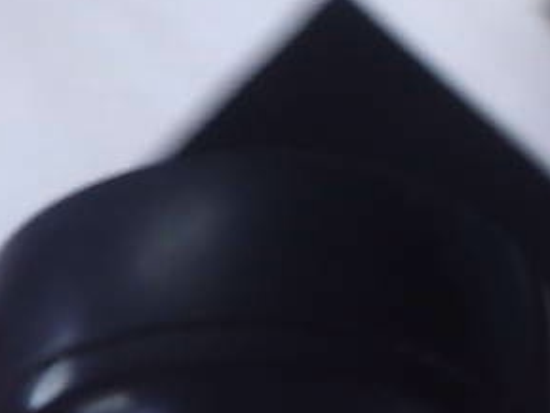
How far from point <354, 63> is the mouse seen at <265, 375>, in centimeters?
Answer:
about 19.7 cm
distance camera the mouse seen at <265, 375>
Give it in centimeters.
Answer:
about 7.0 cm
Identify the one closer to the camera: point <354, 63> or point <145, 406>.
Answer:
point <145, 406>
Can you see whether point <362, 373> or point <137, 78> is farther from the camera?
Answer:
point <137, 78>
At what distance from the camera does point <265, 204> appear, in centimeters?
Answer:
about 8.0 cm
More than 10 cm between the camera and point <313, 61>?
Answer:
yes
What's the depth of point <333, 219> in this frame, in centimeters?
Answer:
about 8.0 cm
